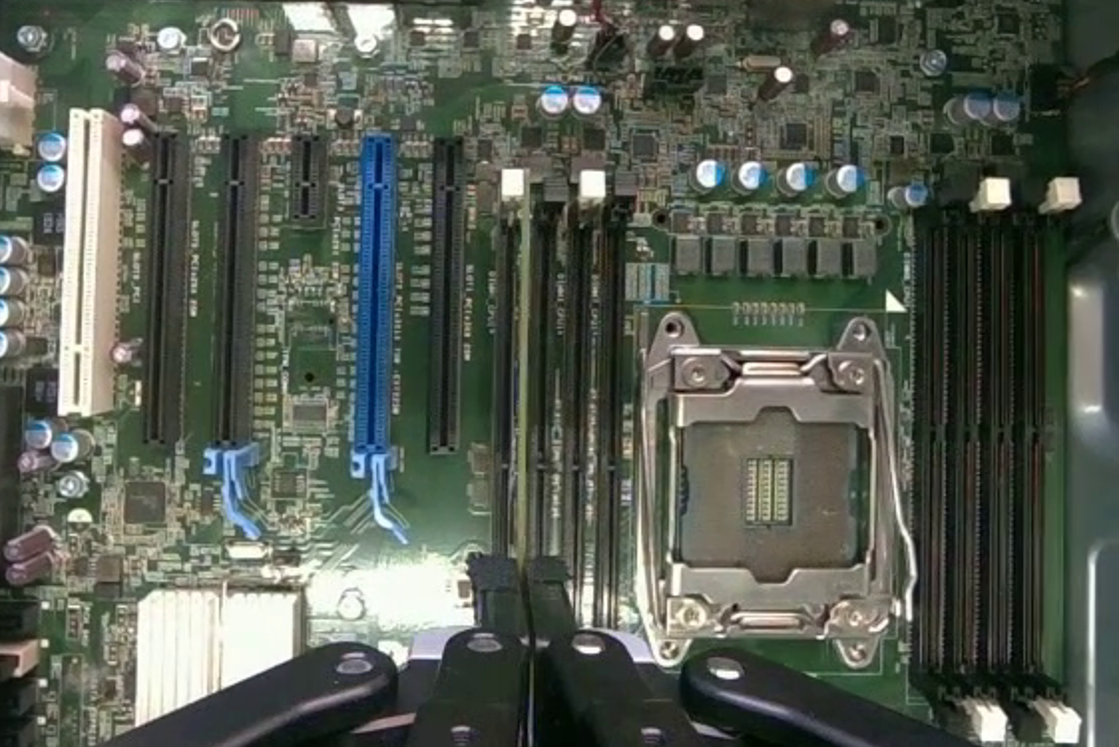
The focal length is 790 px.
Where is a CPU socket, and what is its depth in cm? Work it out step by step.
Pixel: (771, 518)
Opposite edges: (774, 635), (777, 348)
Apparent size = √((777 − 774)² + (635 − 348)²) = 287 px
Actual size ≈ 8.3 cm
Distance = focal length × actual size ÷ apparent size = 790 × 8.3 ÷ 287 = 22.8 cm
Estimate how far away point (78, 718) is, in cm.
22.6
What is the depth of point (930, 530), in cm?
22.7
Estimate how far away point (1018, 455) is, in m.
0.230
